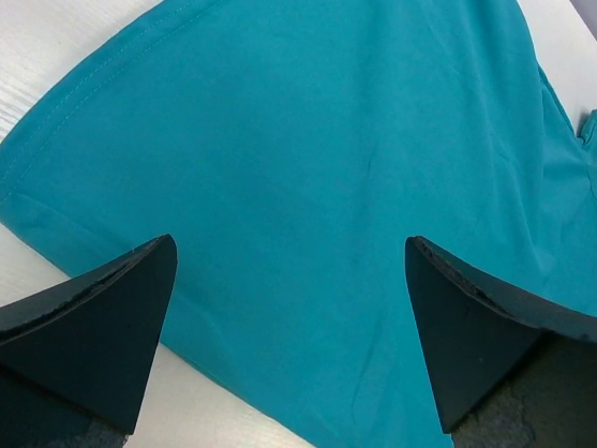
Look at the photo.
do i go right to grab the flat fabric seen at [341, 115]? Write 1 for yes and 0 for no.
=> 1
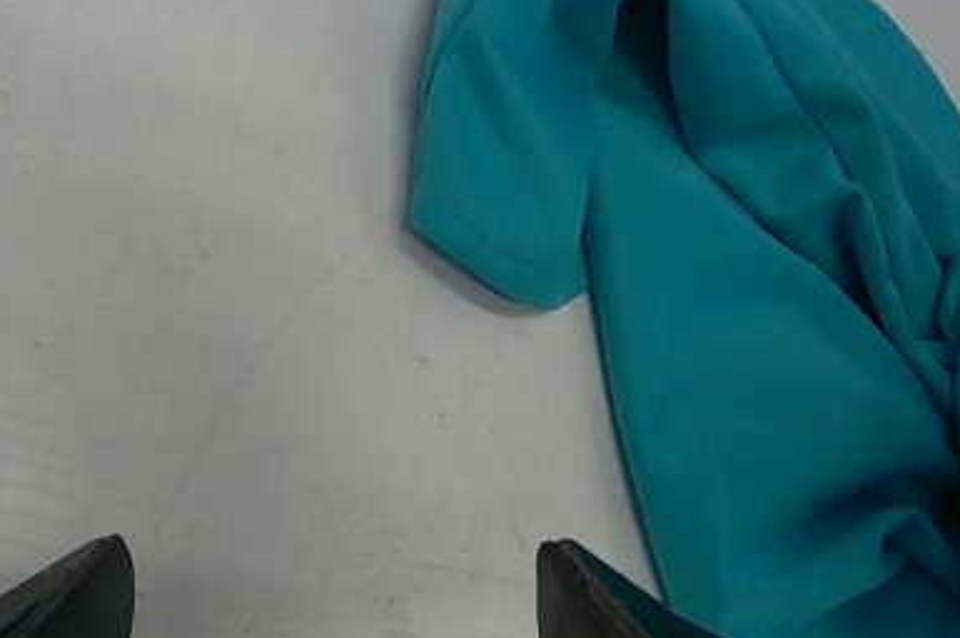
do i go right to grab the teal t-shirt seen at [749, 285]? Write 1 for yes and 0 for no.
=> 1
